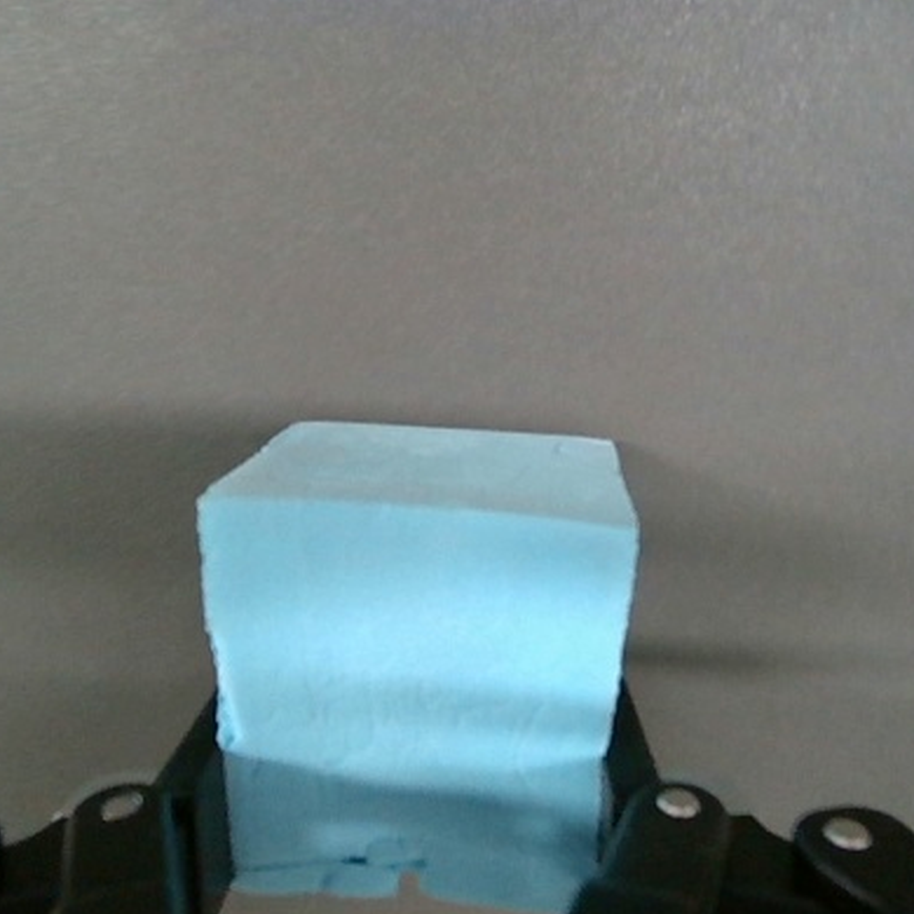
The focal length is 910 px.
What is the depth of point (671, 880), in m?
0.098
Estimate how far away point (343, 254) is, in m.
0.175
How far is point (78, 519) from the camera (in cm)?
18.6
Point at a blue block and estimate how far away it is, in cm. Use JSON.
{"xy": [418, 587], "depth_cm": 12.3}
